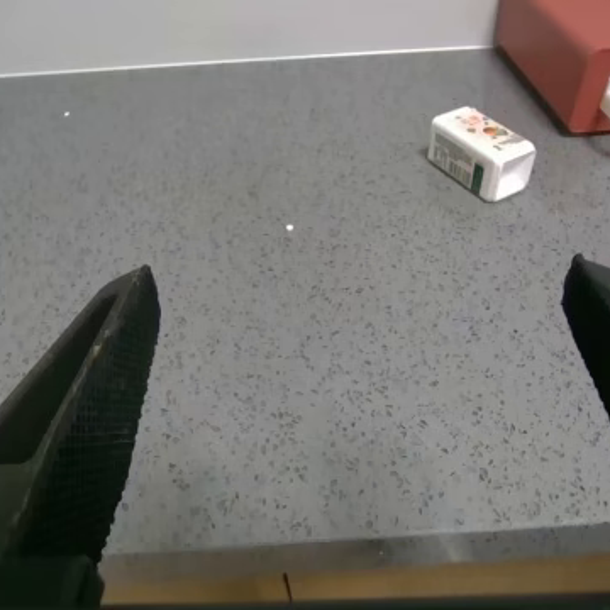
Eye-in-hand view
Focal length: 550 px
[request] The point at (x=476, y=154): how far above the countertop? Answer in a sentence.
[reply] It's 3.4 centimeters up.
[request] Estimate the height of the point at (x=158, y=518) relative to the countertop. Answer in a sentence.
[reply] Its height is 0.0 centimeters.
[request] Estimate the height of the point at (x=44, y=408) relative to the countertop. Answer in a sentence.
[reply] It's 18.8 centimeters up.
